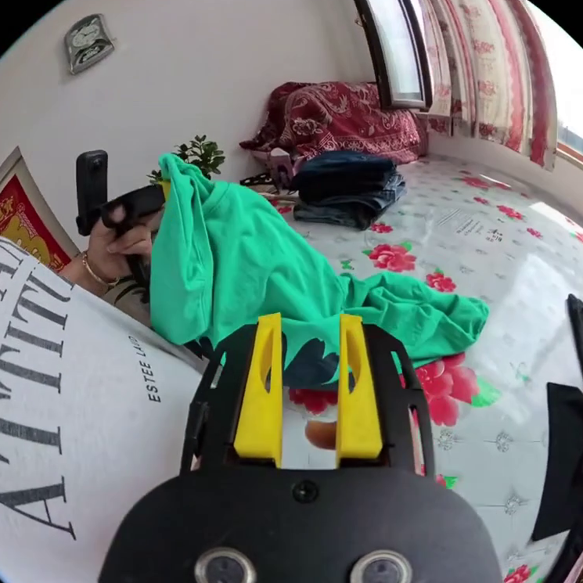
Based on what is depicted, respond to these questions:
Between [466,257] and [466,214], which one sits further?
[466,214]

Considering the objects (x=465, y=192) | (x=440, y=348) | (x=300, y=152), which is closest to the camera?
(x=440, y=348)

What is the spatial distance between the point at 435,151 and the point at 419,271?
5.905ft

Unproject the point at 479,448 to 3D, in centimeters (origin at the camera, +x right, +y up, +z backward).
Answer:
(35.2, -27.5, -24.5)

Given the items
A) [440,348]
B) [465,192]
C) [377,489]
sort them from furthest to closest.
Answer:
[465,192]
[440,348]
[377,489]

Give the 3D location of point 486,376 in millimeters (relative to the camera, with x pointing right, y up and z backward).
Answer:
(428, -168, -342)

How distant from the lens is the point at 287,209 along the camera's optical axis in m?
1.178

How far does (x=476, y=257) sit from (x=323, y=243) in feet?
1.874

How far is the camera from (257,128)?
1.532m

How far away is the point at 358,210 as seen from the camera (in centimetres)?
85.9

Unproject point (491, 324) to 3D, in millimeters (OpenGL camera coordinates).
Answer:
(518, -65, -423)

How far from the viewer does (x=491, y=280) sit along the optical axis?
0.523 metres

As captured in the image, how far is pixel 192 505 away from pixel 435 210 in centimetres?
120.3

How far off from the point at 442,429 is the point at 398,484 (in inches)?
16.60

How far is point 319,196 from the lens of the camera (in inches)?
36.91

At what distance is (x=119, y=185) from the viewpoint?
1161 mm

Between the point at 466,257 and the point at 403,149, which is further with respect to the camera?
the point at 403,149

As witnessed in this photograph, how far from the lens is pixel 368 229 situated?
0.860 meters

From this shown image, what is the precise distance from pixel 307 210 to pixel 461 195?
90.1 centimetres

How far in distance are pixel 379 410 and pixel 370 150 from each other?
178.5cm

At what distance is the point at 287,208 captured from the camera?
118.7 cm

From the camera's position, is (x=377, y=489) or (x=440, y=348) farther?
(x=440, y=348)

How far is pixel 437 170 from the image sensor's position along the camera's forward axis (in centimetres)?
133.1
